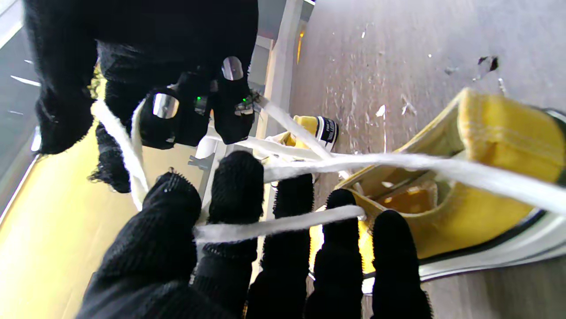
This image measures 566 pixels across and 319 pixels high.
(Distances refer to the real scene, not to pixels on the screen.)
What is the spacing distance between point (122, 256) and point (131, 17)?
0.103m

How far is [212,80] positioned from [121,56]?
44 millimetres

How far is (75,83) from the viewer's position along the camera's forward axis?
0.095m

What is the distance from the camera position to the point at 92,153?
524 mm

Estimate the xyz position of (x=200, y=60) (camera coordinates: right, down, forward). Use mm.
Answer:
(-39, -59, 129)

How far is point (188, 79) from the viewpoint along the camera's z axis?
127mm

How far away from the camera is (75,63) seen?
0.305ft

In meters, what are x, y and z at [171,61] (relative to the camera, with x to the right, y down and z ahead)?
(-0.053, -0.057, 0.124)

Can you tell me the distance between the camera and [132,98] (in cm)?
12.9

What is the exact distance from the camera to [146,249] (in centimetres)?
6.2

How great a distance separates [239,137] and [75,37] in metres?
0.091

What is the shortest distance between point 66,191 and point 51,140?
0.505 meters

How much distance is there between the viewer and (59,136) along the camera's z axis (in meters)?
0.100

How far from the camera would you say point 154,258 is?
0.062 m

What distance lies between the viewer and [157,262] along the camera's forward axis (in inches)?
2.43

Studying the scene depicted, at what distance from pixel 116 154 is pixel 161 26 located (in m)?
0.065

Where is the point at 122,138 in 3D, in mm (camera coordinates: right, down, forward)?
(-72, -16, 114)
